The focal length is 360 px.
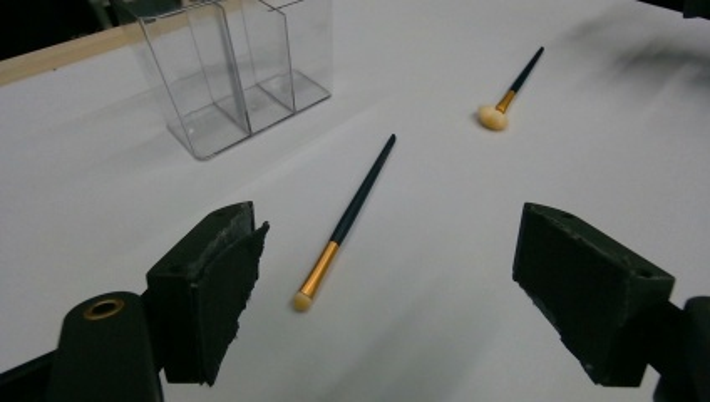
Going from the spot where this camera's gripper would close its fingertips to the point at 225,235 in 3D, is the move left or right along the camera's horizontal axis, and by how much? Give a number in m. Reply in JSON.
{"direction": "left", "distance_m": 0.039}

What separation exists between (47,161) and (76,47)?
0.221 meters

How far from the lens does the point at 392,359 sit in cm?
18.0

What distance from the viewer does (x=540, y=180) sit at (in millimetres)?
263

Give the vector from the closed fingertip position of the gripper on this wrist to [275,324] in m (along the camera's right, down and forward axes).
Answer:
(-0.051, 0.056, 0.075)

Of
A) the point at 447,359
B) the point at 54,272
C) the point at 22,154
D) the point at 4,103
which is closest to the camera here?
the point at 447,359

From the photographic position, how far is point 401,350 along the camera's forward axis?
18.3 cm

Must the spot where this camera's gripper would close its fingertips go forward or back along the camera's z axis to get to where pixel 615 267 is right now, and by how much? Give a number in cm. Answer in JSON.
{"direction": "back", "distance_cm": 4.6}

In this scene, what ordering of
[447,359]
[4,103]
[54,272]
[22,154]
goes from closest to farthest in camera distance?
[447,359]
[54,272]
[22,154]
[4,103]

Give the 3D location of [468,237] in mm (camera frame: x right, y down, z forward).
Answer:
(71, 22, 228)

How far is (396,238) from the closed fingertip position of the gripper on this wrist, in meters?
0.114

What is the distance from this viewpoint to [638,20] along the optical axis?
0.442m

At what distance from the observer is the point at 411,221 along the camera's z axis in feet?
0.767

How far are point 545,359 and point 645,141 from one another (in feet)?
0.733

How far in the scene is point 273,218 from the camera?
0.231 m

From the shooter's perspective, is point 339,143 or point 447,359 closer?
point 447,359

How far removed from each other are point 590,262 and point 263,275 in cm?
16.8

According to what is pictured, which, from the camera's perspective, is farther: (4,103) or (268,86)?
(4,103)

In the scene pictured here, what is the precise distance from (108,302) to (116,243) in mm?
179

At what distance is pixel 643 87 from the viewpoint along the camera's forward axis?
1.138 feet

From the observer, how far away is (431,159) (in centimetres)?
27.1

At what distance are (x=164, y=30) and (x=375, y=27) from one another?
10.42 inches

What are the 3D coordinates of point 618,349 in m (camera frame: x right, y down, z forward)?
(0.050, 0.028, 0.069)

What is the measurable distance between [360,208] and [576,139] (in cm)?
19.2

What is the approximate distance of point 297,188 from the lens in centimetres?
24.8

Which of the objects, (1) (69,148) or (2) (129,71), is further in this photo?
(2) (129,71)

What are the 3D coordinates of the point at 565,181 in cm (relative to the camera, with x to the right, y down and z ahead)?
(15.3, -1.4, 26.3)
